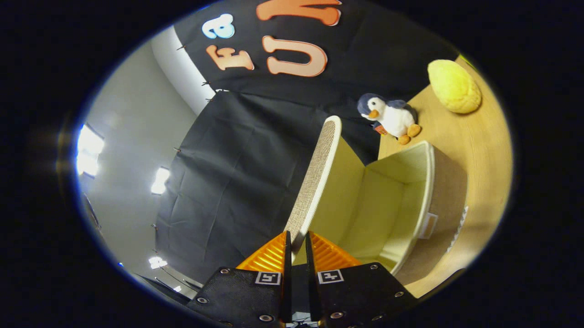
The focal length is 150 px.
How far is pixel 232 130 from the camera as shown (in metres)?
1.034

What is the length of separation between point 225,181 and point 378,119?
3.225ft

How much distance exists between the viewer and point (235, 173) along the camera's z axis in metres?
0.969

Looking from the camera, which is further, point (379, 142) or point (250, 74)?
point (379, 142)

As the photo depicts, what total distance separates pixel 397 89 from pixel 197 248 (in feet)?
5.841

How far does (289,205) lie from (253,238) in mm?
364

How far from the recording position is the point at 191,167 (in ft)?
3.299

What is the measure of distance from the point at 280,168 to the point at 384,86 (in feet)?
2.632

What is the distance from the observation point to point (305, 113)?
3.055ft

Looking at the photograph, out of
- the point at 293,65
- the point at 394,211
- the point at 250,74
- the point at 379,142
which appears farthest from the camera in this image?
the point at 379,142

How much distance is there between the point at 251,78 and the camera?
2.482 feet

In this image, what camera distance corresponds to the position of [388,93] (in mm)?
531

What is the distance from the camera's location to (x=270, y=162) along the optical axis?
0.961 metres

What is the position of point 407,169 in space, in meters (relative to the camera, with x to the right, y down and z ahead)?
(0.232, -0.001, 0.254)

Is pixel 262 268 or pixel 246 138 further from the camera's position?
pixel 246 138

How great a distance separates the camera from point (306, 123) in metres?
0.946

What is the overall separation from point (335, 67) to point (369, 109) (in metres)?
0.336

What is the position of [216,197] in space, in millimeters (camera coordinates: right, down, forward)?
(-566, 221, 944)

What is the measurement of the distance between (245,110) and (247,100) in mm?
107

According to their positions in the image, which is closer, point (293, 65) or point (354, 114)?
point (293, 65)

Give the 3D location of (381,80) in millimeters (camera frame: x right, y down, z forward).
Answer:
(376, -455, 470)

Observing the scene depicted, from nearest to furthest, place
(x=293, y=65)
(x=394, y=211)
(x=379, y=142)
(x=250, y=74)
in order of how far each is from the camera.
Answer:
(x=394, y=211) < (x=293, y=65) < (x=250, y=74) < (x=379, y=142)

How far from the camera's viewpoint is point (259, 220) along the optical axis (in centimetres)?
88.7
